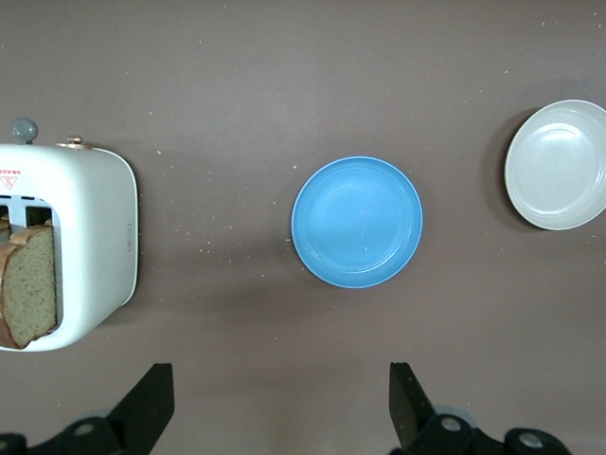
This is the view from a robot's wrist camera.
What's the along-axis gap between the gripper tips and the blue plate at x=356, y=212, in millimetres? 403 millimetres
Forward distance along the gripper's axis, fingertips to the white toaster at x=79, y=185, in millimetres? 221 millimetres
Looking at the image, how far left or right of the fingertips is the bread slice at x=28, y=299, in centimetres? 25.5 centimetres to the left
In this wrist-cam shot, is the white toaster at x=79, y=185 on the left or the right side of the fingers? Left
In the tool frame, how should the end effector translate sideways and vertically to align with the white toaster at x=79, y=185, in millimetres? 225 millimetres to the left; 91 millimetres up
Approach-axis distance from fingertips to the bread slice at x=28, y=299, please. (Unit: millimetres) 181 millimetres
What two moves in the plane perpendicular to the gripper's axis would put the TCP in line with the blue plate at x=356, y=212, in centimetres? 8.6 centimetres to the right; 5.6 centimetres up
